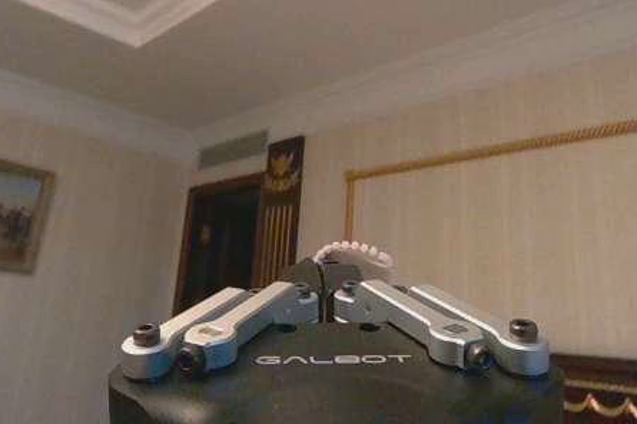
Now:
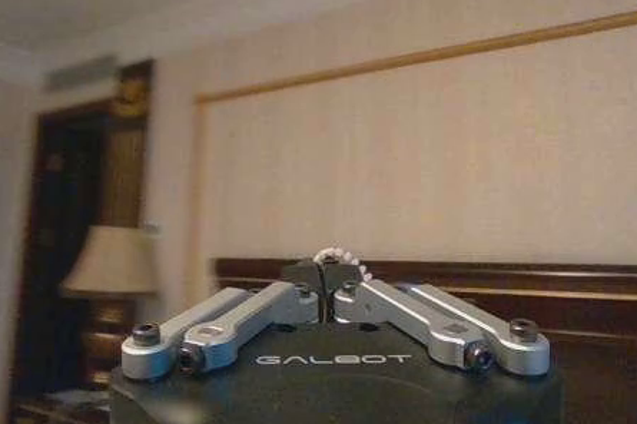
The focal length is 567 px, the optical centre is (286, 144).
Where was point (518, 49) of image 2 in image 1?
out of view
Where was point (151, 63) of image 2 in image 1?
[300, 140]
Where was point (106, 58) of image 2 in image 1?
[257, 135]
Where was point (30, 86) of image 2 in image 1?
[186, 162]
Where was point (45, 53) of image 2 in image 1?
[200, 131]
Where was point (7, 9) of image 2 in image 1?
[173, 93]
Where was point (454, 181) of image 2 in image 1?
out of view
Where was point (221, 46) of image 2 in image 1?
[371, 123]
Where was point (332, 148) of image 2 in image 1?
[494, 227]
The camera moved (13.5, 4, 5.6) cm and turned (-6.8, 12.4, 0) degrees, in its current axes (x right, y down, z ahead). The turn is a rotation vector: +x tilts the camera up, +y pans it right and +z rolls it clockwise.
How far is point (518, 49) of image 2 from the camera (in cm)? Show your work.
Same point in image 1: out of view, so can't triangulate
Depth by eye: about 199.9 cm
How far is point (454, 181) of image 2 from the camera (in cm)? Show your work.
Same point in image 1: out of view, so can't triangulate
Depth by eye: about 204.9 cm
